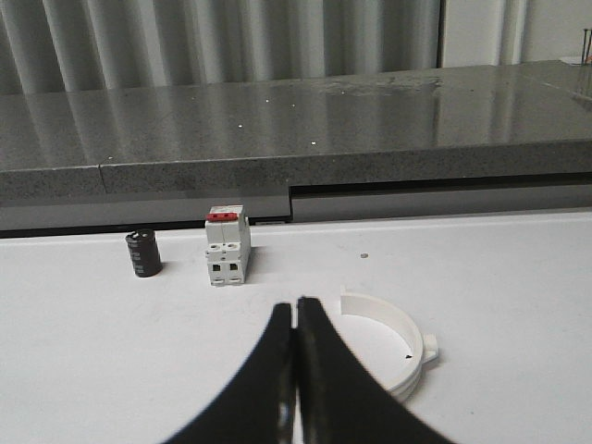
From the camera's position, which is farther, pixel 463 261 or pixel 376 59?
pixel 376 59

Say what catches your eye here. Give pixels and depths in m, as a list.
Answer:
- black cylinder [143,253]: 0.495 m

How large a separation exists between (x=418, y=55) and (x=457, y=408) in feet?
2.97

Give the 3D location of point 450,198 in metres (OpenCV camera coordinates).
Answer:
(0.200, -0.016, 0.582)

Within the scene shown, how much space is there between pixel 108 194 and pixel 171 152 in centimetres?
9.7

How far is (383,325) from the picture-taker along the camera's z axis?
0.41 metres

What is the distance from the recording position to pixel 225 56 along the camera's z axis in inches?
42.84

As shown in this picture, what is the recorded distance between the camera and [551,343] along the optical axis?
0.37 meters

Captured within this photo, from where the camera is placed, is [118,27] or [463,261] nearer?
[463,261]

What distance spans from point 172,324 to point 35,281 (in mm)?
195

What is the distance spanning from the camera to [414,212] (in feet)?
1.94

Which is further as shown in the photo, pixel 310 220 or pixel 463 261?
pixel 310 220

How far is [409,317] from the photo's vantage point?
384mm

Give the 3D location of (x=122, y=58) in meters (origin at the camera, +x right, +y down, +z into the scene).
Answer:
(-0.410, -0.367, 1.105)

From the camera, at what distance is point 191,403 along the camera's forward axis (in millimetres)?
342

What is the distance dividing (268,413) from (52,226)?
25.21 inches

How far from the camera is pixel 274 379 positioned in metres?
0.08

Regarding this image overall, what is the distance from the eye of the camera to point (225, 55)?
42.81 inches
